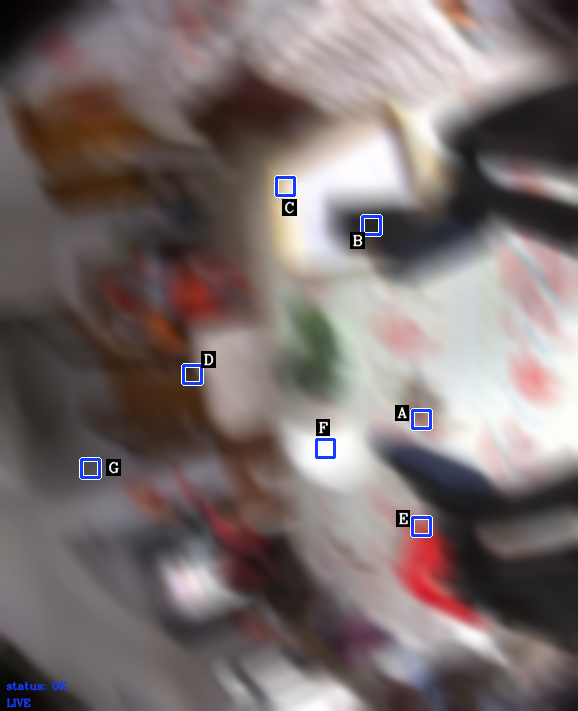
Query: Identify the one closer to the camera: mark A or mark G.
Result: mark A
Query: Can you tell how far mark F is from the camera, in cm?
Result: 55.1 centimetres
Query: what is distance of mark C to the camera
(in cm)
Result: 49.6 centimetres
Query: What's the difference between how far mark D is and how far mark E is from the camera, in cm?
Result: 276.2 centimetres
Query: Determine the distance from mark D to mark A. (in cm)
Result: 321.8 centimetres
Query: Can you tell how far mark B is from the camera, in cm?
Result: 37.4 centimetres
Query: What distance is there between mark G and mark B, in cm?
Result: 566.7 centimetres
